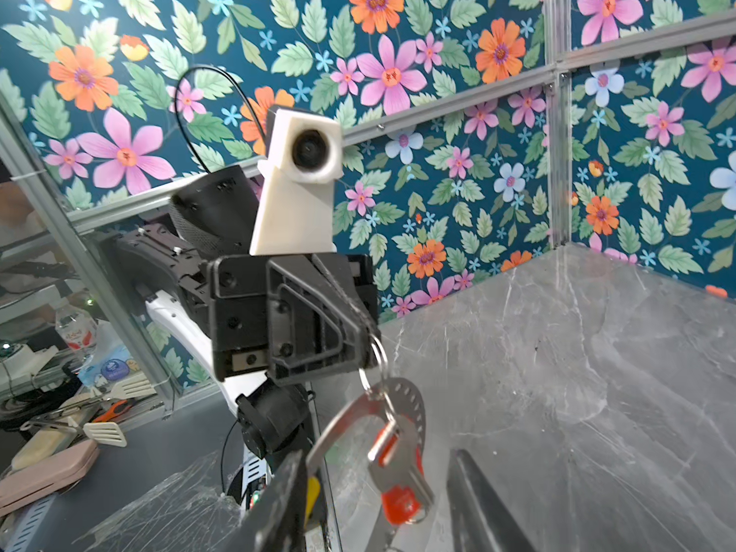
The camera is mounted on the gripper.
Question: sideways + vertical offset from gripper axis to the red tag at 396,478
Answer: Right 9 millimeters / down 35 millimeters.

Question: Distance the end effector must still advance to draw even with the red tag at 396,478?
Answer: 20 millimeters.

